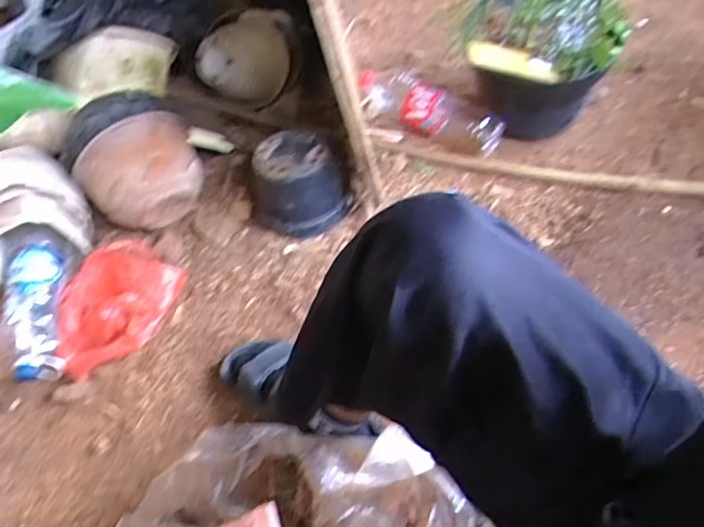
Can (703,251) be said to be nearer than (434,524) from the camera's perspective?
No

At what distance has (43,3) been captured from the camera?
95.2 centimetres

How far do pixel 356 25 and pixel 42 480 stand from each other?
111.3 cm

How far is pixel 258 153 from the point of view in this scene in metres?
0.967

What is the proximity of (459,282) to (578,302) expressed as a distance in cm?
8.8

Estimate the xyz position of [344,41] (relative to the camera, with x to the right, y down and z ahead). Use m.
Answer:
(-0.017, -0.520, 1.321)

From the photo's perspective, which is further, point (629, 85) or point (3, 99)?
point (629, 85)

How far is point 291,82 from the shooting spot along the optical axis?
4.179ft

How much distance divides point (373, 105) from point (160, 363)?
0.699m

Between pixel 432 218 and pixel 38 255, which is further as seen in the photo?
pixel 38 255

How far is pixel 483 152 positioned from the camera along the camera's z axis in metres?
1.096

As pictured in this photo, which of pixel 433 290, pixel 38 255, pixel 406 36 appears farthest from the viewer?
pixel 406 36

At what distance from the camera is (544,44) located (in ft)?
3.421

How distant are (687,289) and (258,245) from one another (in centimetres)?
71.3

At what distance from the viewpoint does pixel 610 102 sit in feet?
3.844

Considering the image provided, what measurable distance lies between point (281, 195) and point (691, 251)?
0.694m

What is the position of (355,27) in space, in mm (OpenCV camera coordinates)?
(8, -557, 1327)

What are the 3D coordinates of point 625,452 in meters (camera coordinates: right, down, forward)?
(0.182, 0.126, 0.374)

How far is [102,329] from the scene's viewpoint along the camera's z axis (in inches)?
36.07

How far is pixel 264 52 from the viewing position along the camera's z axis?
125.0 cm

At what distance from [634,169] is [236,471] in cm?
87.4

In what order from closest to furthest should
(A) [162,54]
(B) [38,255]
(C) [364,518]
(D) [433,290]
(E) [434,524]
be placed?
(D) [433,290] < (C) [364,518] < (E) [434,524] < (B) [38,255] < (A) [162,54]

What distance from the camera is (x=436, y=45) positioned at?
52.74 inches
